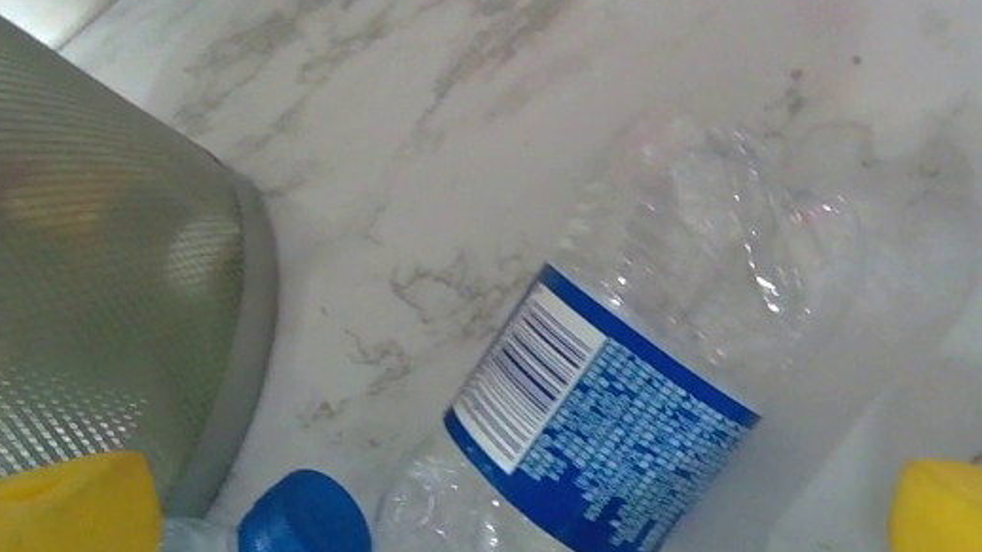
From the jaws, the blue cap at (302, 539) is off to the left as seen in the photo.
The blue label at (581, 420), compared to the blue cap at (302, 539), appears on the right side in the image.
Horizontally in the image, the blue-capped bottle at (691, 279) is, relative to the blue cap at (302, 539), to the right.
